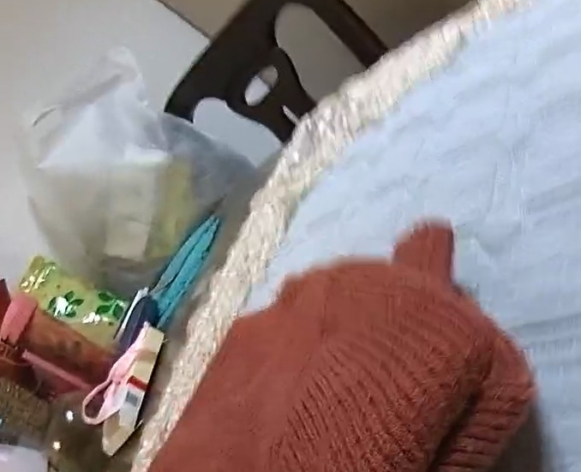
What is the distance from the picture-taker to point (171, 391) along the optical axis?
43.3cm

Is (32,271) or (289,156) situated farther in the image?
(32,271)

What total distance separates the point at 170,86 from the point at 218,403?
3.394ft

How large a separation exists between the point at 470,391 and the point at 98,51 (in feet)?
3.804

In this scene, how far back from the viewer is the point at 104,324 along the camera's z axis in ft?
2.644

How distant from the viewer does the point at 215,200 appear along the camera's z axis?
829mm

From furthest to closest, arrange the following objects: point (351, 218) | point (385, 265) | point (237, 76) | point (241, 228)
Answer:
1. point (237, 76)
2. point (241, 228)
3. point (351, 218)
4. point (385, 265)

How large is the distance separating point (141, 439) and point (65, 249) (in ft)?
1.785

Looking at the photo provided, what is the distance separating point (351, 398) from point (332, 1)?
0.676 m

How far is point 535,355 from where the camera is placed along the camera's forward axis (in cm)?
14.5

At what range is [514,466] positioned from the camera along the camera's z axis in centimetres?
12.5

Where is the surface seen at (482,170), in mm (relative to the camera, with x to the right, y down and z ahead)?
(88, -33, 237)

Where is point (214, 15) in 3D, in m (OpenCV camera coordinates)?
(-0.193, -0.531, 1.179)

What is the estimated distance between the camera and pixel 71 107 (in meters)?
0.794

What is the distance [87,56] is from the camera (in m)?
1.055

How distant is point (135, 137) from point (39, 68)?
0.398 meters

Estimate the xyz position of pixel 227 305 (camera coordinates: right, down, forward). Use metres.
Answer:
(-0.053, 0.057, 0.439)

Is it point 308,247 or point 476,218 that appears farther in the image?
point 308,247

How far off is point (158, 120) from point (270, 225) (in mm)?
452

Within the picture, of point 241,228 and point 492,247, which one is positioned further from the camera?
point 241,228

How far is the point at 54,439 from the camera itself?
20.48 inches

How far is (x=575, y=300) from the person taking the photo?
145mm

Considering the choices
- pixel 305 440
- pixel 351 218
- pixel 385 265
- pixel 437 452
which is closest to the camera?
pixel 437 452
